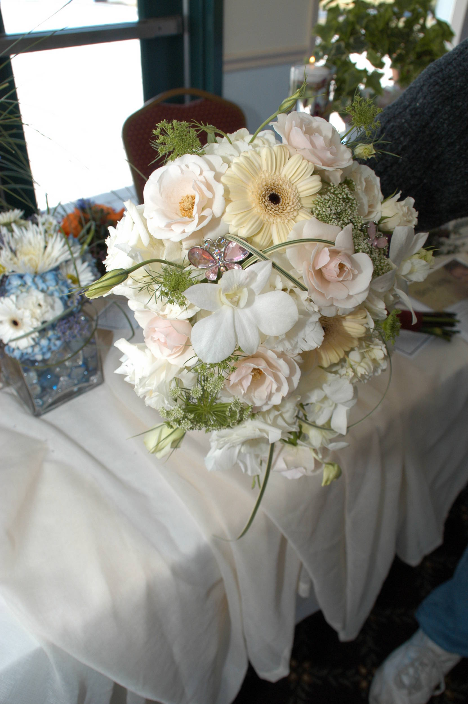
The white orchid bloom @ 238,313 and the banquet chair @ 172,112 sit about 127.4 centimeters from each other.
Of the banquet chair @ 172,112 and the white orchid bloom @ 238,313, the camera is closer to the white orchid bloom.
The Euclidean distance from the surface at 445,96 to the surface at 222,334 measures 47.8 centimeters.
